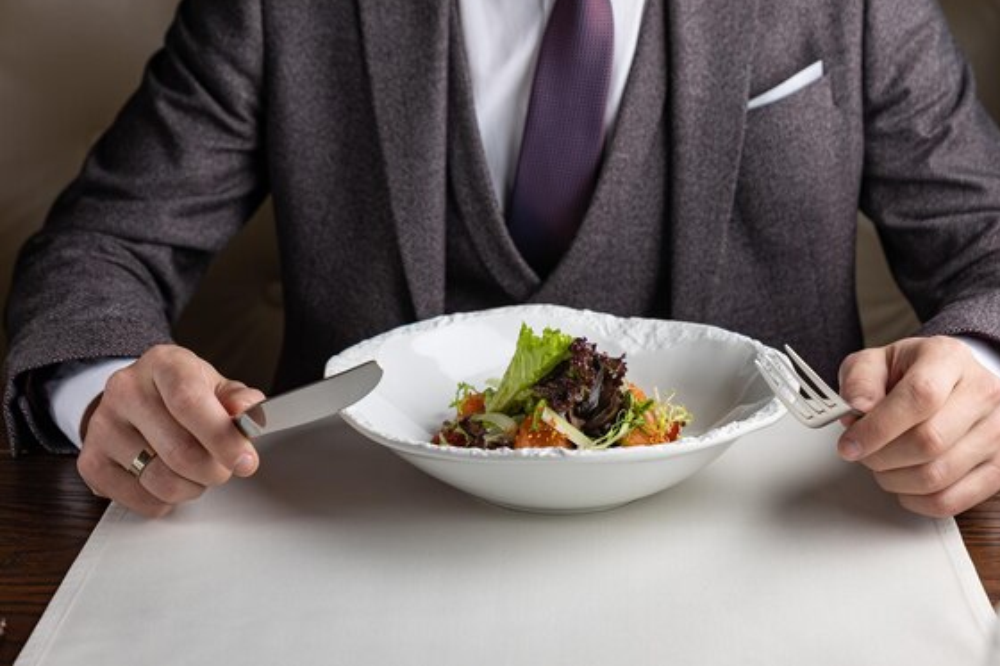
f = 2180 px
[request] The shirt cuff located at 77,391 is how far from the camera? Give it in m. Reply in plain English.
[reply] I'd say 1.35 m.
[request] The spot at pixel 658,306 is how far from the camera? Give it in m. Reply in plain English.
[reply] I'd say 1.64 m.
[request] The silver fork is how far from the camera? Give it in m. Reply in plain English.
[reply] I'd say 1.21 m.
[request] The silver knife is how far from the camera? Give it in m. Reply in plain English.
[reply] I'd say 1.19 m.
[request] The spot at pixel 881,554 is how far from the camera? Give it in m. Reply in plain English.
[reply] I'd say 1.18 m.
[request] The spot at pixel 740,541 is how far from the camera? Give it in m. Reply in plain English.
[reply] I'd say 1.19 m.
[request] Tell me how far into the scene the gray waistcoat sits, measured from the camera. Give it in m. Reply in plain English.
[reply] Looks like 1.58 m.
[request] how far is it the silver fork located at 802,390 to the spot at pixel 881,554
Give it in m. Reply in plain English.
[reply] roughly 0.10 m
